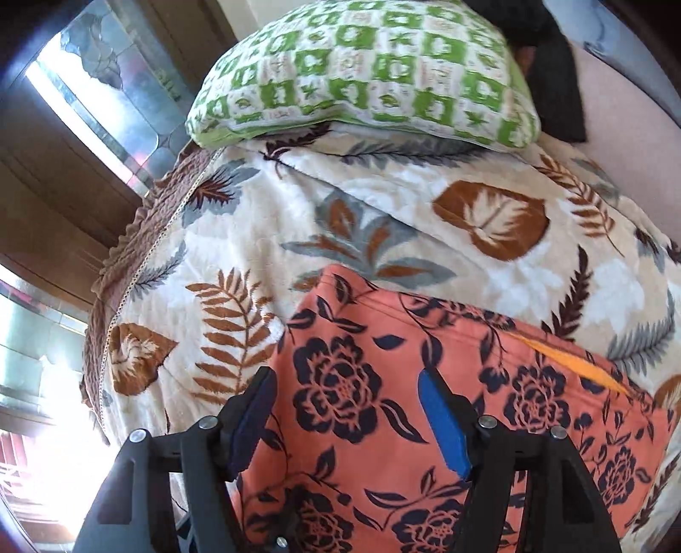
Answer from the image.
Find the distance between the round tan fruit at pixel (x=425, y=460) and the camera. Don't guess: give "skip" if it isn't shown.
skip
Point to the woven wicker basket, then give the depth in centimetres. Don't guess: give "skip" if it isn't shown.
skip
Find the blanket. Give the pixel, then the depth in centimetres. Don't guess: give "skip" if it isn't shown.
(x=383, y=221), 26.6 cm
